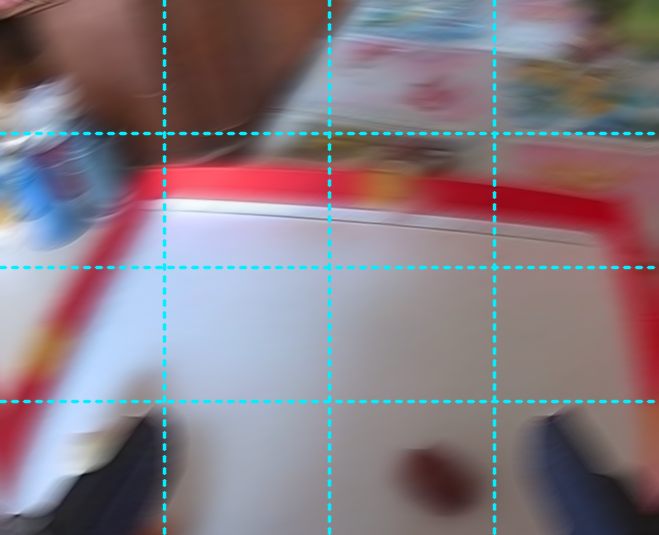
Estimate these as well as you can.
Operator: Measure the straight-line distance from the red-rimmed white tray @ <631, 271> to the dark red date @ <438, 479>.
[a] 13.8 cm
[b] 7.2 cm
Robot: [a]
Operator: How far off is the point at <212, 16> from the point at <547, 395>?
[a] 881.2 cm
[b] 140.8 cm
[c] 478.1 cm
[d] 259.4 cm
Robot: [b]
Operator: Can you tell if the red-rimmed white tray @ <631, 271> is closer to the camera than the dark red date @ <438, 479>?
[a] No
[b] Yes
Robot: [a]
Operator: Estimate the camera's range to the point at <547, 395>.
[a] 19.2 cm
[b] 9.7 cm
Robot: [a]
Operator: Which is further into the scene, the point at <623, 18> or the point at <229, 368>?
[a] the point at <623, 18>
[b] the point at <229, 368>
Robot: [a]
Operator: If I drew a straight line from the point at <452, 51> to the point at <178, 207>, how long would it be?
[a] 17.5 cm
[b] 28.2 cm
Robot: [b]
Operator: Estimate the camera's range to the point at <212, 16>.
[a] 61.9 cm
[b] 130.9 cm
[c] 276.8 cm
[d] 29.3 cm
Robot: [b]
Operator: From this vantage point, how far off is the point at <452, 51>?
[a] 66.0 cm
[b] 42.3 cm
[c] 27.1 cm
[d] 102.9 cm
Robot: [b]
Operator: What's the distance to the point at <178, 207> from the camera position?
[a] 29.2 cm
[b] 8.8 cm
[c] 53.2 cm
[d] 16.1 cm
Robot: [a]
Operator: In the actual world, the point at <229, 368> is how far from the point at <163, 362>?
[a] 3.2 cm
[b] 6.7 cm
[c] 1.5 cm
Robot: [a]
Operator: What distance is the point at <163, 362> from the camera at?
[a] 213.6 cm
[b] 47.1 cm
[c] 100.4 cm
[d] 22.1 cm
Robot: [d]
